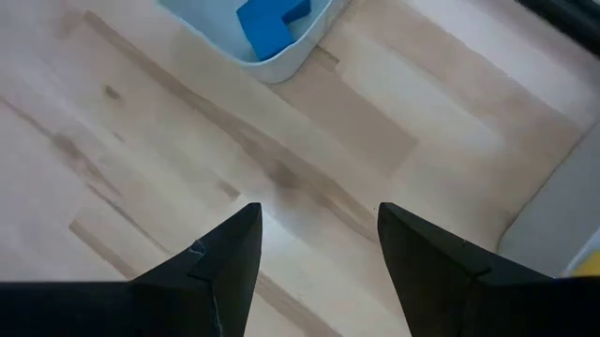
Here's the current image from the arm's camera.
For this image, determine the depth of the surface at (x=582, y=78). Round it. Tell me briefly.
Answer:
Its depth is about 25 cm.
please estimate depth for the surface at (x=301, y=279)
Round it. Tell me briefly.
Answer:
It's about 27 cm away.
how far away is the surface at (x=382, y=200) from the camera in this shot
Round it. Tell me briefly.
Answer:
I'd estimate 26 cm.
how far away is the surface at (x=382, y=200) from the surface at (x=301, y=279)
Round it. Tell me briefly.
Answer:
About 10 cm apart.
What's the distance from my viewpoint to the surface at (x=562, y=212)? Round it. Tell me briefly.
Answer:
Its depth is about 21 cm.
